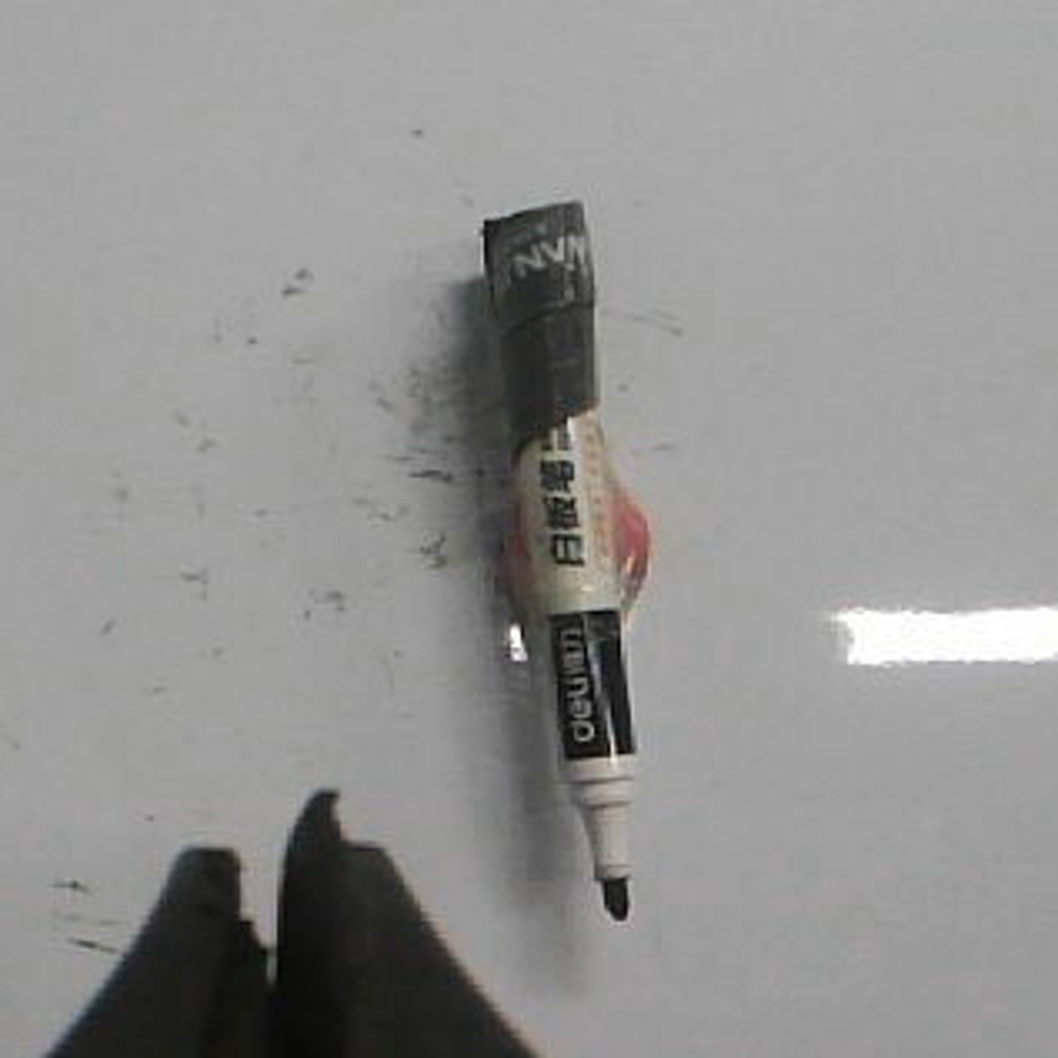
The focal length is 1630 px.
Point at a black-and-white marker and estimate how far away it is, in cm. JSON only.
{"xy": [572, 585], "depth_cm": 31.4}
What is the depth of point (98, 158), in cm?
35.5
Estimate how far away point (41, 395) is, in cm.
35.2
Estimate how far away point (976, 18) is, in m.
0.35
